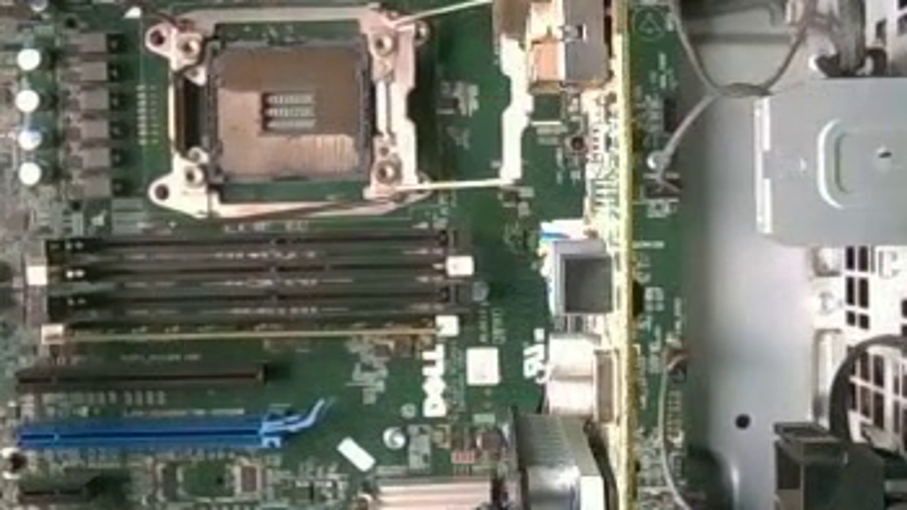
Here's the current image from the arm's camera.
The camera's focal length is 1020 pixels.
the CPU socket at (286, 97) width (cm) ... 8
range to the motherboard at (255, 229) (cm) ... 37
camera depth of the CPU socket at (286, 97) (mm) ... 370
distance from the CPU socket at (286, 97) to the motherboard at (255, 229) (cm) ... 5
